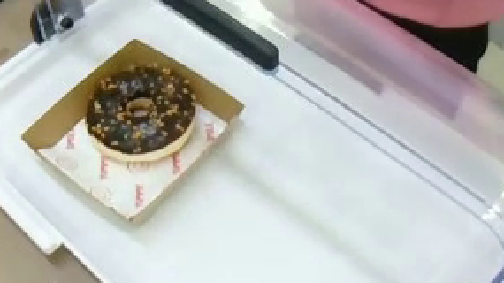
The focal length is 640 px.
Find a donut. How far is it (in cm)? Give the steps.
Position in the image: (144, 107)
Edges: (87, 114), (195, 114)
Span in the image = 195 - 87 = 108 px
True span ~ 9.3 cm
Depth = focal length * true span / span in the image = 640 * 9.3 / 108 = 55.1 cm
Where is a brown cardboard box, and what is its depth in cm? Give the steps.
Position in the image: (57, 131)
Edges: (78, 184), (186, 67)
Span in the image = sqrt((186 - 78)**2 + (184 - 67)**2) = 159 px
True span ~ 13.8 cm
Depth = focal length * true span / span in the image = 640 * 13.8 / 159 = 55.5 cm
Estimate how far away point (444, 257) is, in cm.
48.4
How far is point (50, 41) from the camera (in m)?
0.582
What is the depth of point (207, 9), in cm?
36.0
